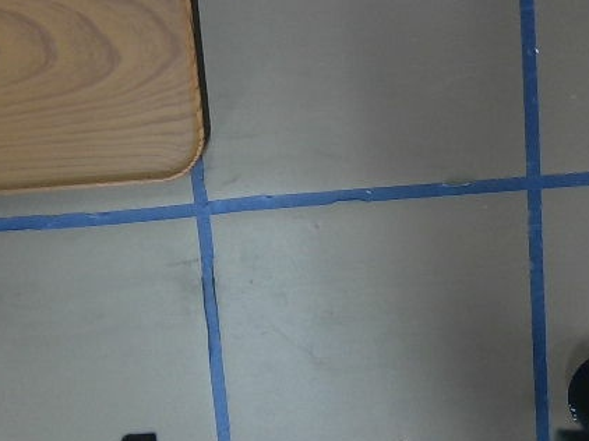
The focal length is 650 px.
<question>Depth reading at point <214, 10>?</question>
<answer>45.8 centimetres.</answer>
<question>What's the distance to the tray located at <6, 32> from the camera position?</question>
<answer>46.7 centimetres.</answer>
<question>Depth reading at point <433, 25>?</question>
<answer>45.0 centimetres.</answer>
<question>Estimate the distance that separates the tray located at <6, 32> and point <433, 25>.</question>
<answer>30.6 centimetres.</answer>
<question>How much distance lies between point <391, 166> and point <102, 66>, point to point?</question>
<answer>22.0 centimetres.</answer>
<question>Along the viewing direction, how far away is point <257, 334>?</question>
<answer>48.8 centimetres.</answer>
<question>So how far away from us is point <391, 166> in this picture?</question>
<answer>46.5 centimetres.</answer>
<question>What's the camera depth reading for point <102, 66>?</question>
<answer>46.5 centimetres.</answer>
